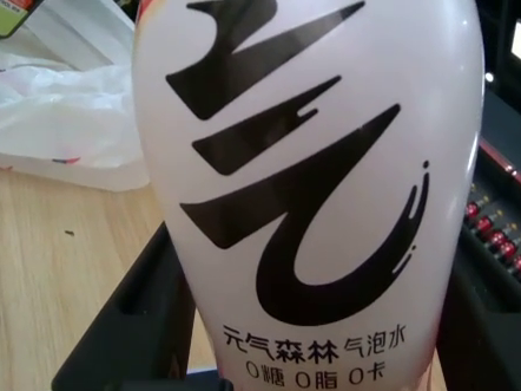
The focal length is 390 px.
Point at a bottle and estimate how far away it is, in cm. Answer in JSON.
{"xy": [308, 99], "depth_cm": 5.8}
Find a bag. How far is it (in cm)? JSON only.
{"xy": [61, 122], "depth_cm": 20.8}
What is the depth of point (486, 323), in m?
0.078
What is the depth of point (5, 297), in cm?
16.2
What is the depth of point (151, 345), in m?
0.074
